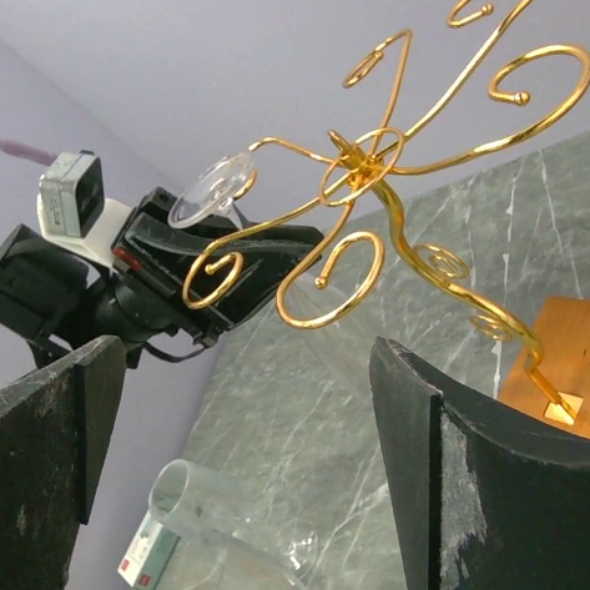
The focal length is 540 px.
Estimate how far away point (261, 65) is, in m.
0.719
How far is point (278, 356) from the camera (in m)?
0.820
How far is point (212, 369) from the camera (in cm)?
94.1
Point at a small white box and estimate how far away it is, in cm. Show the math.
Pixel: (149, 553)
Endpoints: (129, 545), (166, 564)
Apparent size = √((166 - 129)² + (564 - 545)²) = 42 px
Real size ≈ 5.9 cm
Distance = focal length · real size / apparent size = 540 · 5.9 / 42 = 75.9 cm
